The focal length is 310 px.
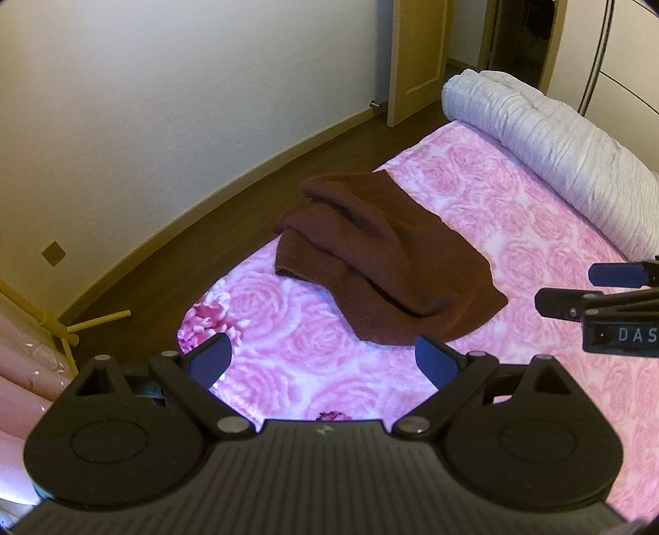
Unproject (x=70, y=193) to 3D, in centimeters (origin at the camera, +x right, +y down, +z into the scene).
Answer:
(-81.1, -22.5, 71.4)

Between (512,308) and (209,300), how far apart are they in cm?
50.1

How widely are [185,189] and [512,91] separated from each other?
115.1cm

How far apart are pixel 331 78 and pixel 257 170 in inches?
21.53

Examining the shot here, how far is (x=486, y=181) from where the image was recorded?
606 mm

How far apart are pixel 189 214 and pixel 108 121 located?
51.6cm

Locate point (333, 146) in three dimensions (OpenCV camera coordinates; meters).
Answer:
(0.044, -0.572, 1.427)

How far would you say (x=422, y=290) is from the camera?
1.466 feet

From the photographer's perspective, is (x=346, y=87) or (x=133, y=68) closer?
(x=133, y=68)

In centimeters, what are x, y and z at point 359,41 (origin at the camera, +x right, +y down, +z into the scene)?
(16.2, -104.1, 116.1)

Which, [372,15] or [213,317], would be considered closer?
[213,317]

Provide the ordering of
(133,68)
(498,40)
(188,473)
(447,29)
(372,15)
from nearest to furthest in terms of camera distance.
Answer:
1. (188,473)
2. (133,68)
3. (372,15)
4. (447,29)
5. (498,40)

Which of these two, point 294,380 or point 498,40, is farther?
point 498,40

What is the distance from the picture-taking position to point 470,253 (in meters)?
0.495

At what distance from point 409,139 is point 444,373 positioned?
158.5 cm

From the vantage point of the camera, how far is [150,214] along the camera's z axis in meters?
1.012

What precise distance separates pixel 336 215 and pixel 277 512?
490 millimetres

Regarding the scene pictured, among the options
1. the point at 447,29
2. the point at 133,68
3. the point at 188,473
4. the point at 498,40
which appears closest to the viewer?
the point at 188,473

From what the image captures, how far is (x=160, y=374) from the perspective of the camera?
0.253 ft

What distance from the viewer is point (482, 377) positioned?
77 mm

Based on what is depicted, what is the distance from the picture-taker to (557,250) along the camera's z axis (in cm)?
51.1

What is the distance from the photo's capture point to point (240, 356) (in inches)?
16.30

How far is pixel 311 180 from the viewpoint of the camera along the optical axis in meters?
0.558
